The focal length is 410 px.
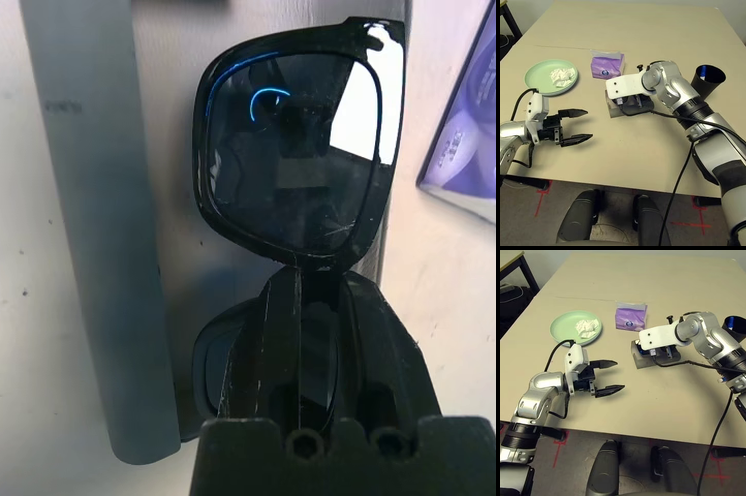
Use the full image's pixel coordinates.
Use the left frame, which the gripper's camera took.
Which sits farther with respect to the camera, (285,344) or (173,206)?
(173,206)

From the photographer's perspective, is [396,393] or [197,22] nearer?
[396,393]

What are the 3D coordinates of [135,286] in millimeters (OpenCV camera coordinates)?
(-30, 11, 114)

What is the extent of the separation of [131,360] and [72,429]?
51 millimetres

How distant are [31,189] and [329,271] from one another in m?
0.09

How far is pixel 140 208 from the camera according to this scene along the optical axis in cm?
10.7

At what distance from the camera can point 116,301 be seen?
113mm

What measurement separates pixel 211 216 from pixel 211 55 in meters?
0.05

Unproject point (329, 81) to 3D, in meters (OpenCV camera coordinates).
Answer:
(0.020, -0.041, 0.098)

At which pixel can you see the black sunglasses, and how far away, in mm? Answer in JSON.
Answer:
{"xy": [296, 166], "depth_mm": 107}

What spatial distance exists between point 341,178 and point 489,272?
227 millimetres

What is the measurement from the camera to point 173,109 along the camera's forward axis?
12.7 cm

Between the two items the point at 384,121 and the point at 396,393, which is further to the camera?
the point at 384,121

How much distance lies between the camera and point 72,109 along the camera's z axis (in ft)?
0.32

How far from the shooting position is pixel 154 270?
115 millimetres

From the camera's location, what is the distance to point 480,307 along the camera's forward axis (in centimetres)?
28.8

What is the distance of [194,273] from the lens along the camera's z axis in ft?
0.50

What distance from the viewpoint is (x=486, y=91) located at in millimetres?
174
